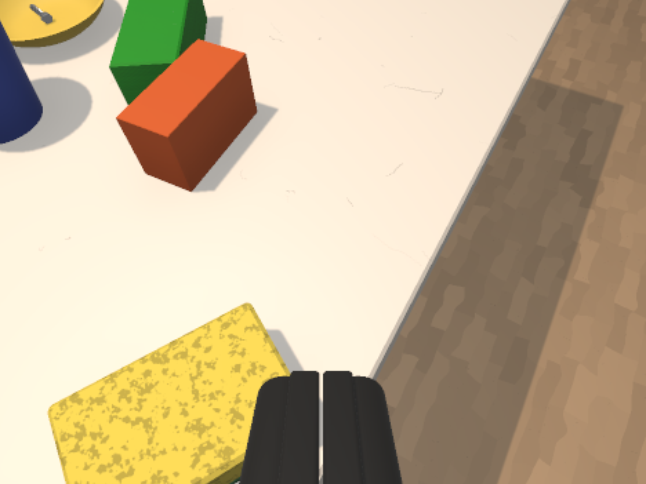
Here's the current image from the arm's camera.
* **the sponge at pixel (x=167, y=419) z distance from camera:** 186 millimeters
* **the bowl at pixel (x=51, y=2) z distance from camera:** 412 millimeters
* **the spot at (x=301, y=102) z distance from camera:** 338 millimeters
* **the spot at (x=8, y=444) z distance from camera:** 216 millimeters
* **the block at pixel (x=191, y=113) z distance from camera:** 266 millimeters
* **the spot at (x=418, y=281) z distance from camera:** 255 millimeters
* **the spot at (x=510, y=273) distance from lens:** 1076 millimeters
